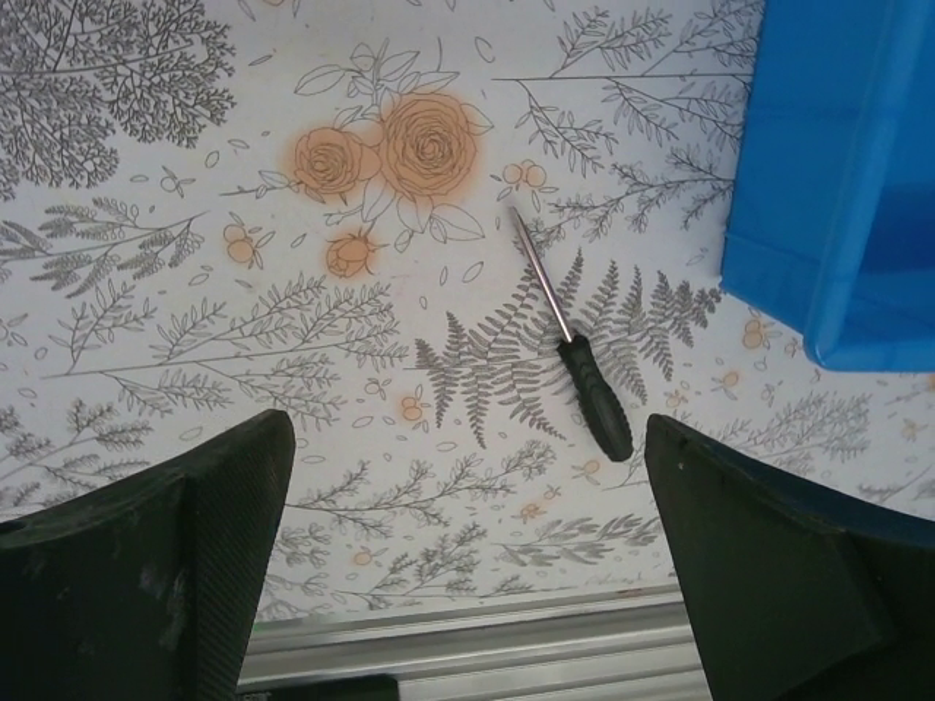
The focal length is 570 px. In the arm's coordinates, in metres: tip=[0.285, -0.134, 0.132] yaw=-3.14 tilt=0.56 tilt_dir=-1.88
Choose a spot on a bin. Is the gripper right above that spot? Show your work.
Bin: at (833, 175)
Going straight down, the gripper lands at: (419, 304)
Gap right in the picture ≈ 0.142 m
Gap up in the picture ≈ 0.059 m
Picture right, in the arm's axes = (cos(yaw), sin(yaw)) = (cos(-3.14), sin(-3.14)) = (-1.000, -0.002)
Picture up, in the arm's axes = (-sin(yaw), cos(yaw)) = (0.002, -1.000)
Move = gap right · picture right + gap up · picture up = 0.142 · (-1.000, -0.002) + 0.059 · (0.002, -1.000) = (-0.142, -0.059) m
Goal = tip + move = (0.285, -0.134) + (-0.142, -0.059) = (0.143, -0.193) m
Length of the move = √((-0.142)² + (-0.059)²) = 0.154 m
Lined up (within 0.02 m)? 0.154 ≥ 0.02, so no
